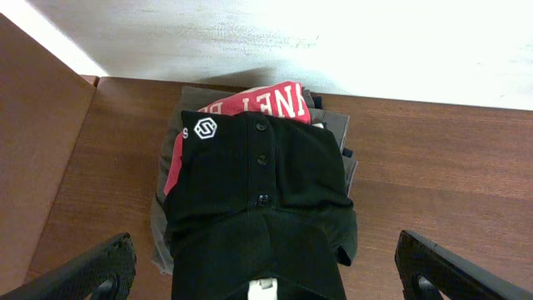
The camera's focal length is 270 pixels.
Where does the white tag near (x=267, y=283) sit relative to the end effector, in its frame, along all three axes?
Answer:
Right: 0.1 cm, down: 17.2 cm, forward: 11.7 cm.
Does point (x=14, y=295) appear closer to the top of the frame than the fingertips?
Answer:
No.
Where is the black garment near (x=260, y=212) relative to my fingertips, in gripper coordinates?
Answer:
Left: 0.7 cm, down: 10.0 cm, forward: 14.2 cm.
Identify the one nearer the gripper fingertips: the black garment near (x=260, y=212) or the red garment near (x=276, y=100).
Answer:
The black garment.
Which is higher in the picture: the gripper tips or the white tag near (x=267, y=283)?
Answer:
The gripper tips.
